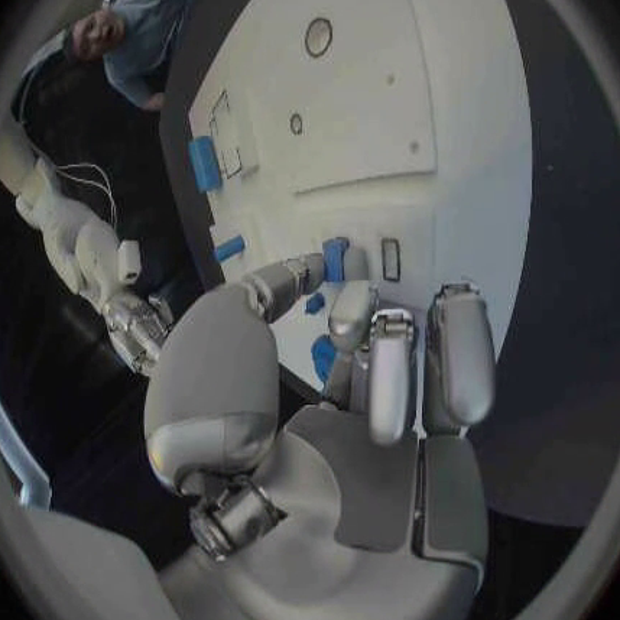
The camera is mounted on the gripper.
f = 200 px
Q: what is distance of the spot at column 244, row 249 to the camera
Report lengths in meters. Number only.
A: 0.230
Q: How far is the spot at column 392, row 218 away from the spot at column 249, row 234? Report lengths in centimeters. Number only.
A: 16.8
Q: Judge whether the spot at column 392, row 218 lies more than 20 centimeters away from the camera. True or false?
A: false
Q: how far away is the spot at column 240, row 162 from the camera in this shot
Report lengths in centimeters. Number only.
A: 15.1
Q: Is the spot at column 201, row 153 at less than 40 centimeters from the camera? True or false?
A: true
